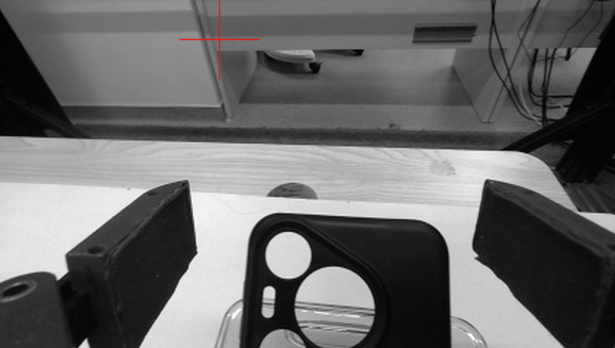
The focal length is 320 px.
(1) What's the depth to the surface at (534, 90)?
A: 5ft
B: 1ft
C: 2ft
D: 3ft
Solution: A: 5ft
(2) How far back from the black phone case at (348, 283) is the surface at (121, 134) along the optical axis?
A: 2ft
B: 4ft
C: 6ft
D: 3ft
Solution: B: 4ft
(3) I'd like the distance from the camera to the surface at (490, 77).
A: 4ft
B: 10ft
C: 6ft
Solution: A: 4ft
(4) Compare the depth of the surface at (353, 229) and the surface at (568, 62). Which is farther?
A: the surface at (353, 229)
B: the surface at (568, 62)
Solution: B: the surface at (568, 62)
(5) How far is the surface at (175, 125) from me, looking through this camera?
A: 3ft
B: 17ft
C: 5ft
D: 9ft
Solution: C: 5ft
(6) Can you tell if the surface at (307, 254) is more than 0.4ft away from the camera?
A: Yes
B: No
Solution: A: Yes
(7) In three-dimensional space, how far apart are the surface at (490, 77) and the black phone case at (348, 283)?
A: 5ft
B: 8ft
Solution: A: 5ft
